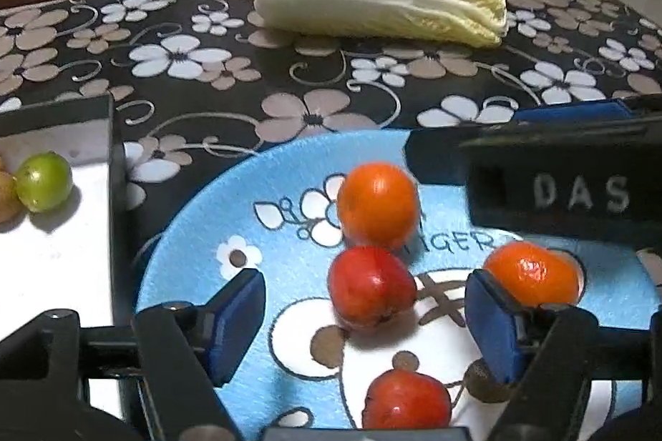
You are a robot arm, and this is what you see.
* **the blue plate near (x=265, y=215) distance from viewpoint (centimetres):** 24
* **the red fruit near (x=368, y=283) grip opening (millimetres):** 31
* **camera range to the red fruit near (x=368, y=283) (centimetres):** 20
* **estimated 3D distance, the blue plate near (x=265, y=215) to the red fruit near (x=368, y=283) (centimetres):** 7
